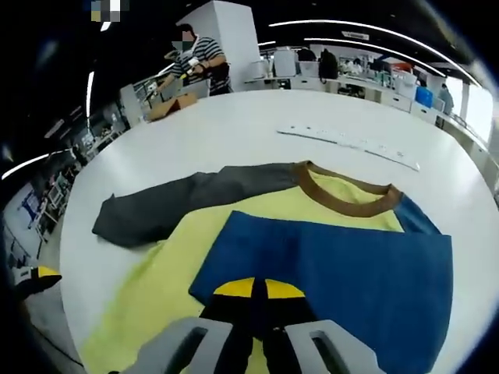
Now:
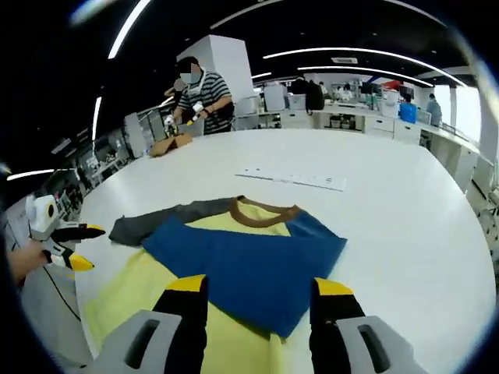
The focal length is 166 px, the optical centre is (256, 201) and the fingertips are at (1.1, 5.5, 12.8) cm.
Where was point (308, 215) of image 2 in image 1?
[409, 200]
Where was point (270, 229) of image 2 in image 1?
[378, 221]
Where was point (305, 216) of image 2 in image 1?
[407, 201]
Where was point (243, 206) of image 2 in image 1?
[321, 179]
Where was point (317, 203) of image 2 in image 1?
[402, 183]
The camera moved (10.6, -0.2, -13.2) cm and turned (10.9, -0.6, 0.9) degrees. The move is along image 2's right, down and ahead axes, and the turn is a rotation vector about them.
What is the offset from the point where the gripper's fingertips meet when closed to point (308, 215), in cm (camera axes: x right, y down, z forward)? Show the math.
In image 1: (409, 200)
Lens distortion: too large to triangulate
Estimated depth ≈ 26.7 cm
Right of the camera ≈ 8.7 cm
Down from the camera ≈ 2.4 cm
Offset = (right, down, depth) - fingertips = (8.7, 2.4, 26.7) - (1.1, 5.5, 12.8) = (7.6, -3.1, 13.9) cm
Between the fingers? no
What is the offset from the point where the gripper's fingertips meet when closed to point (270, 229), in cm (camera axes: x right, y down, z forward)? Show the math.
In image 1: (378, 221)
Lens distortion: too large to triangulate
Estimated depth ≈ 26.0 cm
Right of the camera ≈ 2.3 cm
Down from the camera ≈ 4.5 cm
Offset = (right, down, depth) - fingertips = (2.3, 4.5, 26.0) - (1.1, 5.5, 12.8) = (1.2, -1.0, 13.2) cm
Between the fingers? no
